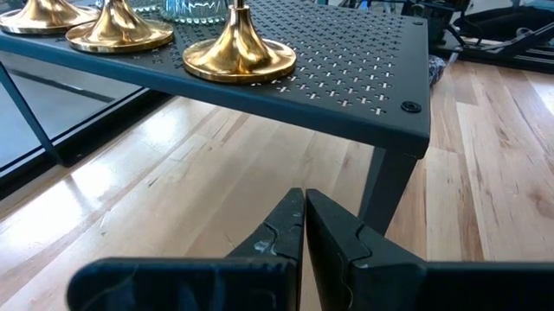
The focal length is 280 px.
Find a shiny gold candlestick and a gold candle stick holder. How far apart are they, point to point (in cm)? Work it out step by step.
Shiny gold candlestick: pixel (47, 16), depth ≈ 18.8 cm
Gold candle stick holder: pixel (122, 34), depth ≈ 16.8 cm
Gap across the image ≈ 6.6 cm
Depth gap = 18.8 - 16.8 = 2.0 cm
Total distance = √(gap across the image² + depth gap²) = √(6.6² + 2.0²) = 6.9 cm
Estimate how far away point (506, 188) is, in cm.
28.5
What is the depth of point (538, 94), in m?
0.45
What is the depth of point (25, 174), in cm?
26.0
